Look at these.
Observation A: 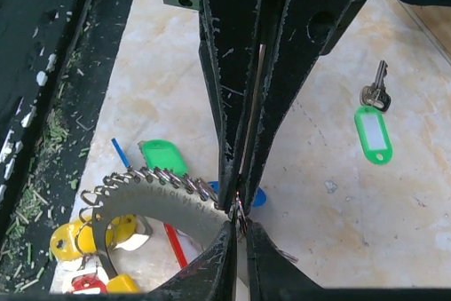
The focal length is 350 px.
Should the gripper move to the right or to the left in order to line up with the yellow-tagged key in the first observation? Left.
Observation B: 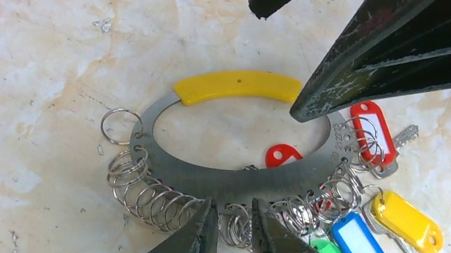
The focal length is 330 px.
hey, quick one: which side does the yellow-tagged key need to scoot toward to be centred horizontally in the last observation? Left.
